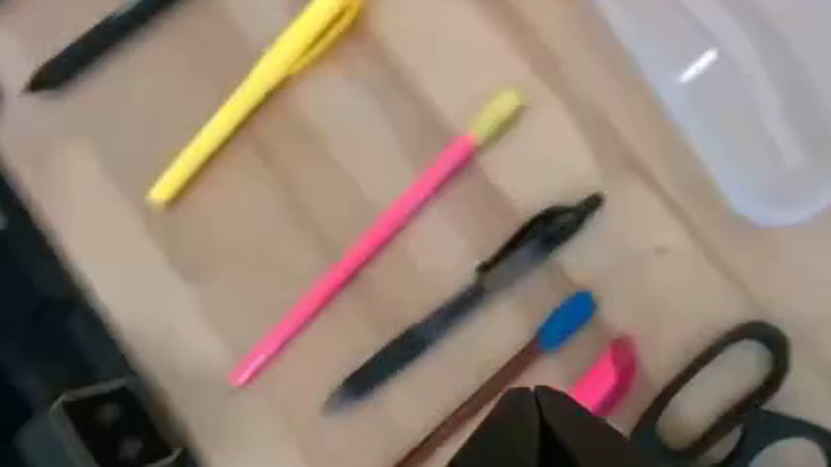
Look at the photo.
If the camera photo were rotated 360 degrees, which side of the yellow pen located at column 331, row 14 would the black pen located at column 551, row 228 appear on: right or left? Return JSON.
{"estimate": "right"}
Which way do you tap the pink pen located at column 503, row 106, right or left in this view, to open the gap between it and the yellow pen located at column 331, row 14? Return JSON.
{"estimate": "right"}
